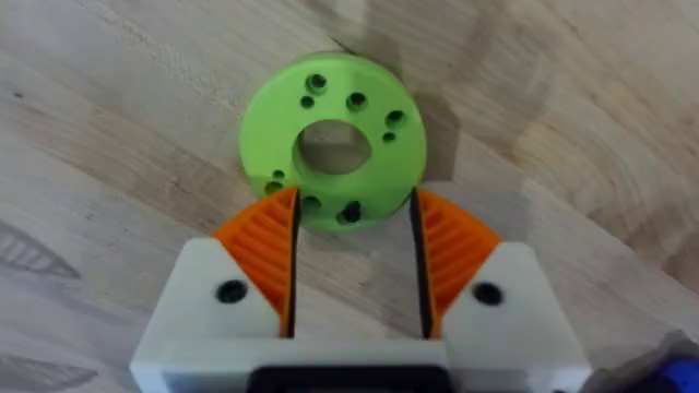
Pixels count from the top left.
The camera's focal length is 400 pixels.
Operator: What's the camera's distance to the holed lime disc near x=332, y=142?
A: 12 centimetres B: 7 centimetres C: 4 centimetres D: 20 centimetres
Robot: D: 20 centimetres
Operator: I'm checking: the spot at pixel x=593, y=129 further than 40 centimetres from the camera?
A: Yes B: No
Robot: B: No
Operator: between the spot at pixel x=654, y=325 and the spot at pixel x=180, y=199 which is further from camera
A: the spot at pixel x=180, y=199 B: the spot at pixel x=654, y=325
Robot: B: the spot at pixel x=654, y=325
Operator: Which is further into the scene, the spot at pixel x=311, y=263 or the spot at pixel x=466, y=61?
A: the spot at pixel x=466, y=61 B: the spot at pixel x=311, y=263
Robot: B: the spot at pixel x=311, y=263
